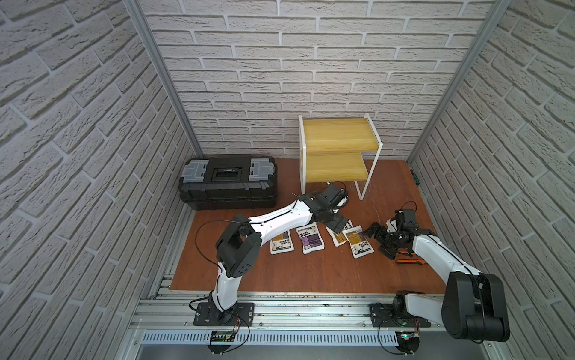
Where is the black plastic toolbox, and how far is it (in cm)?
(205, 182), 90.4 cm
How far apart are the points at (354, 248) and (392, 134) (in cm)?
63.1
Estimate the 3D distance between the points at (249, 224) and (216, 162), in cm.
56.2
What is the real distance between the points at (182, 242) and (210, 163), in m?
0.367
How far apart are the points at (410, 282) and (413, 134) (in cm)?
72.3
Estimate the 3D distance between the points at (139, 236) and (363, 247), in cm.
84.8
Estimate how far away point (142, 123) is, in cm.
77.4
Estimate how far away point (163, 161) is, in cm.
90.2
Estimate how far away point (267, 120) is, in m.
1.073
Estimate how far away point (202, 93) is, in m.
0.961
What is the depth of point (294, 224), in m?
0.582
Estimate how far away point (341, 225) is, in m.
0.783
